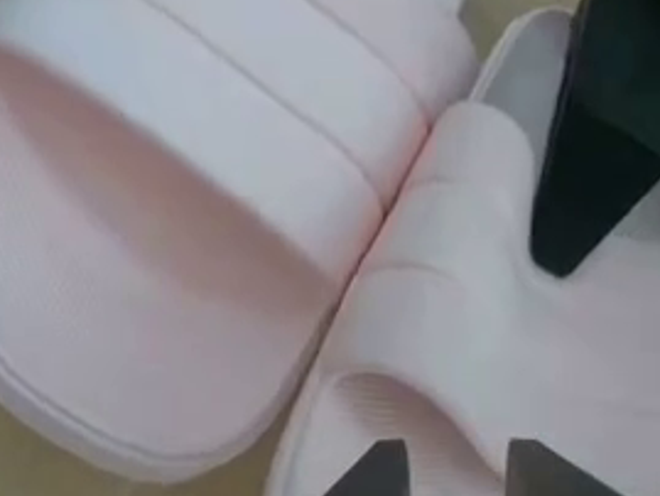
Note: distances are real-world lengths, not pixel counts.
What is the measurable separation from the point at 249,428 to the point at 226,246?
0.124ft

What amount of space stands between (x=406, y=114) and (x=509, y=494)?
0.099m

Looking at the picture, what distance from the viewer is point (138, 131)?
154 mm

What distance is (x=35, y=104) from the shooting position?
15.7cm

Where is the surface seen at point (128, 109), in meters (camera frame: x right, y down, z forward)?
(-0.036, -0.025, 0.153)

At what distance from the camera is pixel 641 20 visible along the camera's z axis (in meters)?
0.162

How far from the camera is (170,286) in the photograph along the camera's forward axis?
0.167 metres

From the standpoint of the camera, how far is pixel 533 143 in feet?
0.575

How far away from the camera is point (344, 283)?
0.168 metres

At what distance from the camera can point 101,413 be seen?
15.4cm

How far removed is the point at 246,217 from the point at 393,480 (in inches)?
3.23

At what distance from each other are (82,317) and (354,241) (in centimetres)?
5.6

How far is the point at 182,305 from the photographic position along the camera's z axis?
0.548 ft

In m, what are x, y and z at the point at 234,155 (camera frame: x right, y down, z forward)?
(-0.018, -0.017, 0.159)

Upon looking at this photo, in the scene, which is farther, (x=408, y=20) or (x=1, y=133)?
(x=408, y=20)

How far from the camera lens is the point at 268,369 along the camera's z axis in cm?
17.0

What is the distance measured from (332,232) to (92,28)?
0.058 metres

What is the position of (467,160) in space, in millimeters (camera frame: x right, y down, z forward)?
(29, -18, 170)

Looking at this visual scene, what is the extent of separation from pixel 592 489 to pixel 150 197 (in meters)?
0.107

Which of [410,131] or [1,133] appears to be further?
[410,131]
